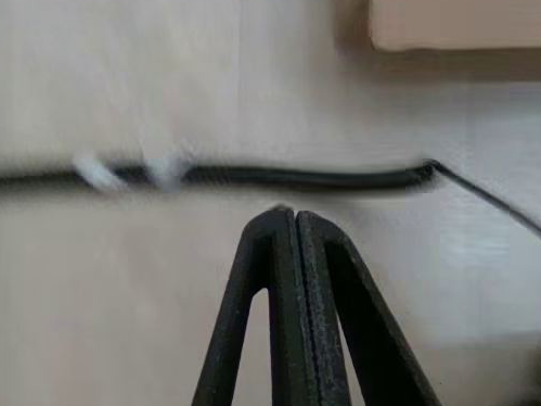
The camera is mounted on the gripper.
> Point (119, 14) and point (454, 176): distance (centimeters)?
Around 33.5 cm.
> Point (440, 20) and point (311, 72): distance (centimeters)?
Around 14.7 cm.
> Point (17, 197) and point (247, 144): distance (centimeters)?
Around 21.0 cm.
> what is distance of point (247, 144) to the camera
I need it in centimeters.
It's roughly 64.0 cm from the lens.
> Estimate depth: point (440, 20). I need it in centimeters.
Point (440, 20) sits about 53.2 cm away.
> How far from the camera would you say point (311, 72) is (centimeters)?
Around 65.0 cm.
